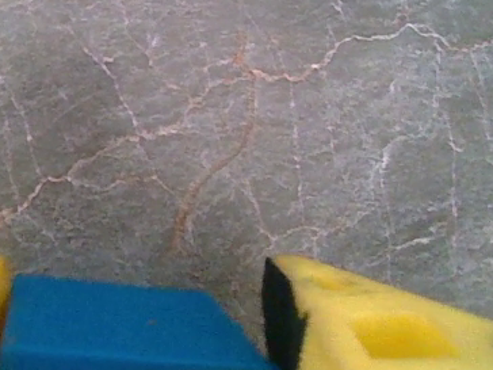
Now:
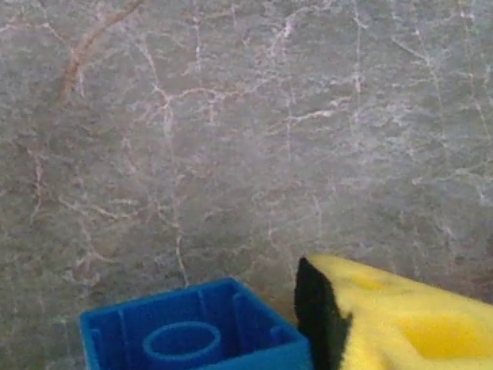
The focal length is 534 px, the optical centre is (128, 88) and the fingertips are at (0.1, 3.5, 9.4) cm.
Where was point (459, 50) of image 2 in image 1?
out of view
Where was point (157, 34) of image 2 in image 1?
[261, 177]
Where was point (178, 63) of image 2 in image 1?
[281, 203]
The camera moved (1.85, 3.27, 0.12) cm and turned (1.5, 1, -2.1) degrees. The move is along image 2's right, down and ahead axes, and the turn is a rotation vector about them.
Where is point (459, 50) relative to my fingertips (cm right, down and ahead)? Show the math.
Match in image 1: out of view, so can't triangulate
Depth by eye ≈ 11.9 cm
Right of the camera = (x − centre x) × depth ÷ focal length = (459 − 128) × 11.9 ÷ 534 = 7.4 cm
Down from the camera = (y − centre y) × depth ÷ focal length = (50 − 88) × 11.9 ÷ 534 = -0.8 cm
From the fingertips = (right, down, depth) − fingertips = (7.4, -0.8, 11.9) − (0.1, 3.5, 9.4) = (7.3, -4.3, 2.5) cm
Between the fingers? no
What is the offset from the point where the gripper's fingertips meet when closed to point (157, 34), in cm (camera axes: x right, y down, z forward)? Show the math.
Match in image 1: (261, 177)
Lens distortion: small
Without the rotation = (261, 177) rotated by (-1.5, -1, 2.1) degrees = (248, 196)
Disparity in y = 196 − 34 = 162 px
Pixels from centre = 196 − 88 = 108 px
Depth = (focal length × move down − pixels from centre × move ahead) ÷ disparity = (534 × 3.27 − 108 × 0.12) ÷ 162 = (1746.18 − 12.96) ÷ 162 = 1733.22 ÷ 162 = 10.7 cm
Right of the camera = (x − centre x) × depth ÷ focal length = (157 − 128) × 10.7 ÷ 534 = 0.6 cm
Down from the camera = (y − centre y) × depth ÷ focal length = (34 − 88) × 10.7 ÷ 534 = -1.1 cm
From the fingertips = (right, down, depth) − fingertips = (0.6, -1.1, 10.7) − (0.1, 3.5, 9.4) = (0.5, -4.6, 1.3) cm
Between the fingers? no
